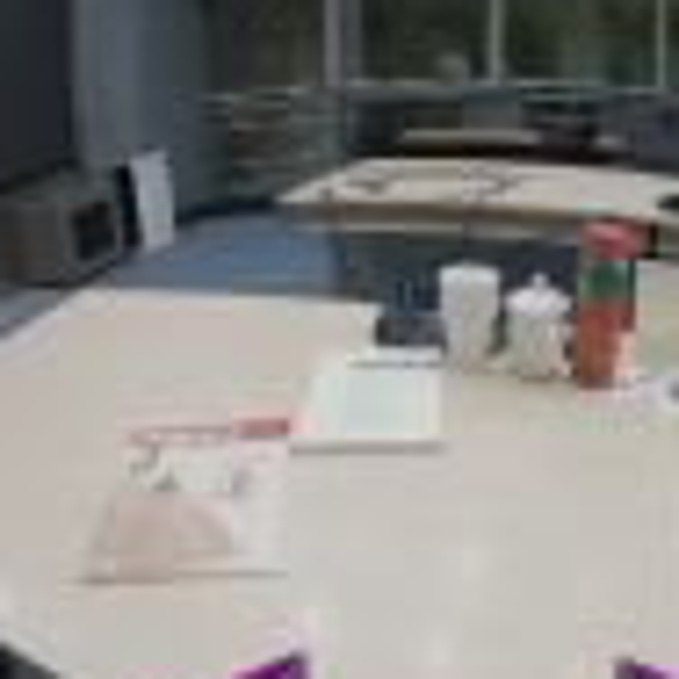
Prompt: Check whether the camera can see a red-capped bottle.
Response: Yes.

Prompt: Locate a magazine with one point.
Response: (184, 509)

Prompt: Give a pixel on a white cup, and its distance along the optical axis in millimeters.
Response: (465, 321), 884 mm

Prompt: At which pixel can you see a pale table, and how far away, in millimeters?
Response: (451, 567), 554 mm

